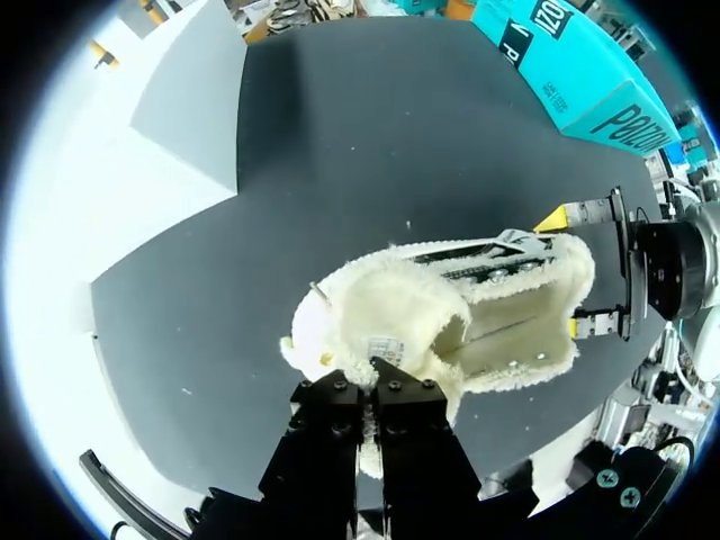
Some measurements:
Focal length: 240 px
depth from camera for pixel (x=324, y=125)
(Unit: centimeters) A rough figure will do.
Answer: 19 cm
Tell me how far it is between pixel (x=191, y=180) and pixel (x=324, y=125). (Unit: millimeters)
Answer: 131 mm
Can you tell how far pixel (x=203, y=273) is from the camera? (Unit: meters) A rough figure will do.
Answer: 0.19 m
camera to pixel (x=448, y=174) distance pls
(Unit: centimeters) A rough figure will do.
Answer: 19 cm
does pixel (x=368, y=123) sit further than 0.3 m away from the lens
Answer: No
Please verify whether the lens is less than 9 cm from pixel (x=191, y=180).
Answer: No
